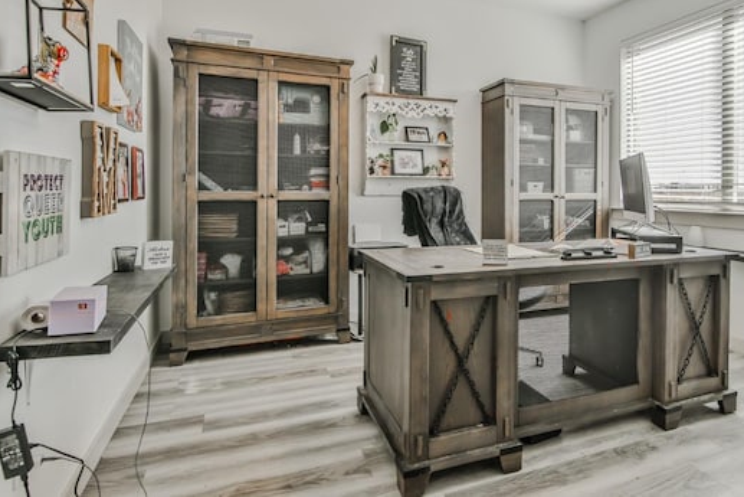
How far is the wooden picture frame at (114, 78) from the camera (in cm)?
188.2
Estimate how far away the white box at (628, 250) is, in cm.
217.8
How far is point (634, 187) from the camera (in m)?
2.561
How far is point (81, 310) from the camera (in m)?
1.164
